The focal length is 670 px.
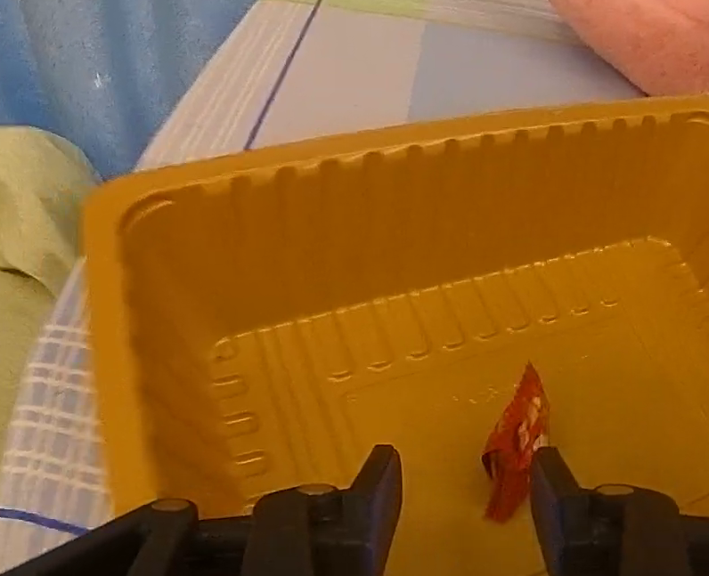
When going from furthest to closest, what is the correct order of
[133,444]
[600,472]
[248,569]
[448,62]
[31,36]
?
[31,36] → [448,62] → [600,472] → [133,444] → [248,569]

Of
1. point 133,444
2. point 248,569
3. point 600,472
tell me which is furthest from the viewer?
point 600,472

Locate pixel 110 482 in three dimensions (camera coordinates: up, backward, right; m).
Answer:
(-0.047, -0.153, -0.062)

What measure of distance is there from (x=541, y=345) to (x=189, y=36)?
52.7 cm

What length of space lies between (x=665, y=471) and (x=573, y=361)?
0.190 ft

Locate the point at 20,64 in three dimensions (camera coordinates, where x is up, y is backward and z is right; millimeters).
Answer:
(266, -705, -415)

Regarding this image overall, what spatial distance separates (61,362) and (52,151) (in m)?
0.47

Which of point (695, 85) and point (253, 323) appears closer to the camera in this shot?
point (253, 323)

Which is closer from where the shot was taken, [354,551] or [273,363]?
[354,551]

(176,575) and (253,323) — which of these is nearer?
(176,575)

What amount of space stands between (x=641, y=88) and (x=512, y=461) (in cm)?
26.9

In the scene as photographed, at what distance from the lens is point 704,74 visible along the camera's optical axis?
31.1cm

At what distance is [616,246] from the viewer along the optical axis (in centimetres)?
29.0

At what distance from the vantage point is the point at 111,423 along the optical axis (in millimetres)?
163

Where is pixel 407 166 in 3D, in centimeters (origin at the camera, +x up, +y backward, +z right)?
(4.3, -23.5, 1.8)

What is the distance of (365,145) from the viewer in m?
0.23

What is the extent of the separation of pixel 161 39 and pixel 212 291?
1.635 ft

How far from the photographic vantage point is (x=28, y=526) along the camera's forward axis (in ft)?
0.69

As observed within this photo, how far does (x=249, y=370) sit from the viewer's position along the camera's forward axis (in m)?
0.25

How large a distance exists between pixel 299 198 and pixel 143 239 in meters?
0.06

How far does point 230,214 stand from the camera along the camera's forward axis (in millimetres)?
226

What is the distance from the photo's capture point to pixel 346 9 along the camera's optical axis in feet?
1.38

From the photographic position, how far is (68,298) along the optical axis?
0.27m
